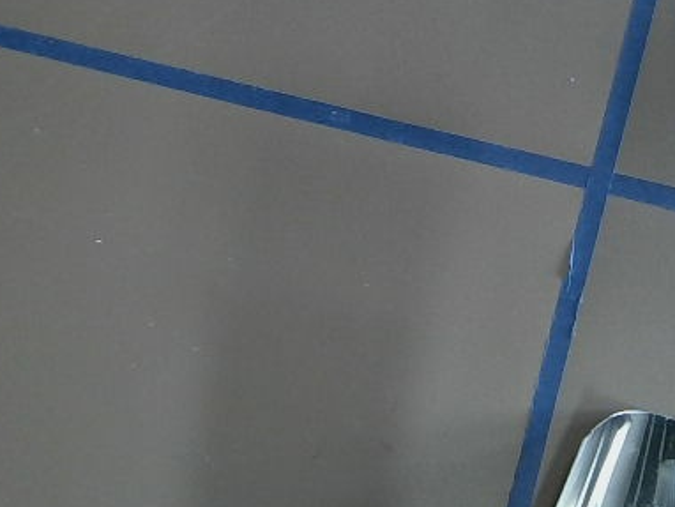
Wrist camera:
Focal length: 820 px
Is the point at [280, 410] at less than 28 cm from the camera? no
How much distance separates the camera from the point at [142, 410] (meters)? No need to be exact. 0.39 m
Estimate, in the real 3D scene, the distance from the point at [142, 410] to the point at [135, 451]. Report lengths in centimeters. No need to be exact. 2 cm
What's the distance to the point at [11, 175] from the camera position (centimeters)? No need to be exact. 40 cm
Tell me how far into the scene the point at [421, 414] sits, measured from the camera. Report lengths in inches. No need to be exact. 14 in
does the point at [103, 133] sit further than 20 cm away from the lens yes
